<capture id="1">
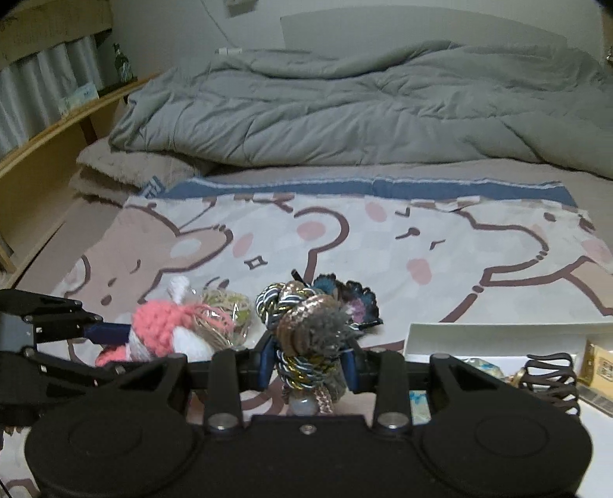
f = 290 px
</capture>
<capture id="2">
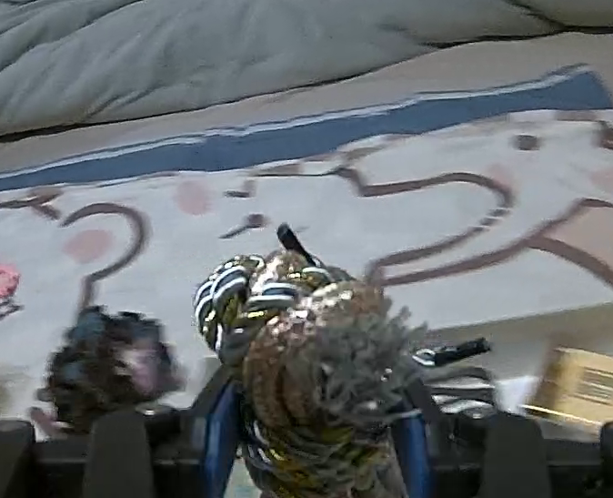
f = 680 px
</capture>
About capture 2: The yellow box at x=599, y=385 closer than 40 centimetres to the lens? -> yep
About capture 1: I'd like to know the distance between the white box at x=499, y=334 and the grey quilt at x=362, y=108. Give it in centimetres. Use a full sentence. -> Measured in 3D, the distance from the white box at x=499, y=334 to the grey quilt at x=362, y=108 is 57.7 centimetres.
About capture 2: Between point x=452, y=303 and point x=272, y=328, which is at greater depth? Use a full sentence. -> Comparing point x=272, y=328 and point x=452, y=303, the more distant object is point x=452, y=303.
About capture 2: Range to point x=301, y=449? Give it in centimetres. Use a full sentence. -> By my estimate, point x=301, y=449 is 12.3 centimetres from the camera.
